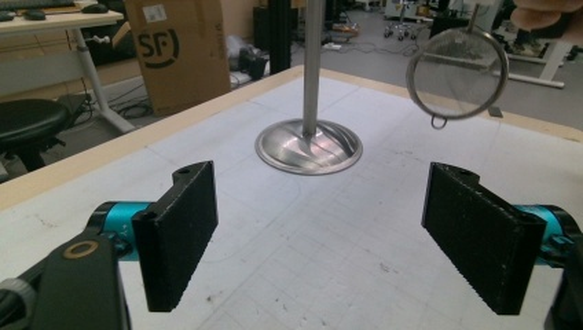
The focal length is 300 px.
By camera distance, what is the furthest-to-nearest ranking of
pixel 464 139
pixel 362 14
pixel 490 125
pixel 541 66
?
pixel 362 14 > pixel 541 66 > pixel 490 125 > pixel 464 139

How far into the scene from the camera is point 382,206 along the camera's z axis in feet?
1.044

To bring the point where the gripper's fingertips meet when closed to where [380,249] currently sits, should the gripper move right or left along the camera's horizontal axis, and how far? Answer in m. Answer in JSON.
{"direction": "right", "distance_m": 0.072}

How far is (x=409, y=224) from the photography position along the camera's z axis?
29.8 cm

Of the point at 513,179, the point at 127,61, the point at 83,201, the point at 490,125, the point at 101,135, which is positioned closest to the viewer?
the point at 83,201

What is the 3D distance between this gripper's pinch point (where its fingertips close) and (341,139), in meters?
0.317

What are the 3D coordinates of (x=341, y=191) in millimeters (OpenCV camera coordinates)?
(59, 32, 339)

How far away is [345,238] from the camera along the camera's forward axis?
28.2 cm

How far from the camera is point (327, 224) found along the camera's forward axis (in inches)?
11.66

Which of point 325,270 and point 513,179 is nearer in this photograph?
point 325,270

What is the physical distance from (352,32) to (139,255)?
408.8cm

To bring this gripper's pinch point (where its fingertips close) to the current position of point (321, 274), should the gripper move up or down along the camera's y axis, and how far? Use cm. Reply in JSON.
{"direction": "down", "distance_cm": 8.6}

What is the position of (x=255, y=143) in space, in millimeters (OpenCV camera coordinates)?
(-49, -28, 417)

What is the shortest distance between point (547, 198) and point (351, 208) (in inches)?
9.05

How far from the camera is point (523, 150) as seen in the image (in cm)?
42.1

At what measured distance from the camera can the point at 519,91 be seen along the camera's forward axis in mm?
2456

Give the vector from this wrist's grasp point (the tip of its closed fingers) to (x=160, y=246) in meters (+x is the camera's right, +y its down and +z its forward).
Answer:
(-0.040, 0.012, -0.046)

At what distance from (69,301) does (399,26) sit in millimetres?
4600

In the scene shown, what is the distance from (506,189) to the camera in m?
0.350

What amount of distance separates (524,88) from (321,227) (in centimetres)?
305.6

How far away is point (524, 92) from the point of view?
2.436m

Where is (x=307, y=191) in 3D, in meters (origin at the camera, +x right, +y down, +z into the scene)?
(0.020, 0.032, 0.338)

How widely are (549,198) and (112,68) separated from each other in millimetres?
2722

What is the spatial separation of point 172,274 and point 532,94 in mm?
3129

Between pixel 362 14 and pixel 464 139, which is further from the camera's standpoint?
pixel 362 14

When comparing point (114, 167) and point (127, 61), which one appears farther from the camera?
point (127, 61)

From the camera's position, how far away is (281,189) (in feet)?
1.119
